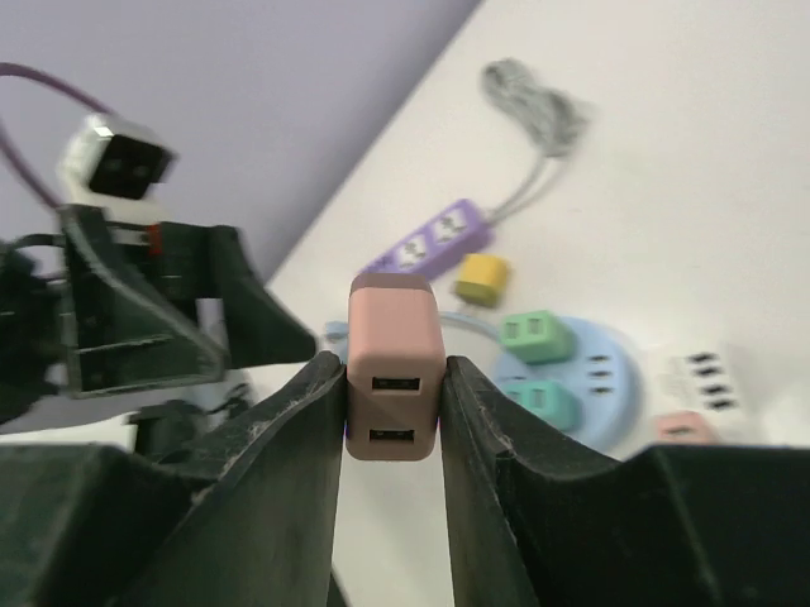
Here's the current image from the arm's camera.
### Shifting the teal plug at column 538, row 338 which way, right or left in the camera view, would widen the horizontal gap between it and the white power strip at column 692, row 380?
left

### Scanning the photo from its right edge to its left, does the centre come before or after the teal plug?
after

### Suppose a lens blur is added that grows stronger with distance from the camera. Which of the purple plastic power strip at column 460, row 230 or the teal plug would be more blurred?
the purple plastic power strip

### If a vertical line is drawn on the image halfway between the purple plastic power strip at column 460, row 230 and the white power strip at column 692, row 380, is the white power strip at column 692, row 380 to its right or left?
right

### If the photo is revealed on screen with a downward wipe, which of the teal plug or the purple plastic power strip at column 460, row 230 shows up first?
the purple plastic power strip

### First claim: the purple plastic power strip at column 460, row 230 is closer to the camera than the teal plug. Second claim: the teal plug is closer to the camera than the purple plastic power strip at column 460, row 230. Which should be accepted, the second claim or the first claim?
the second claim

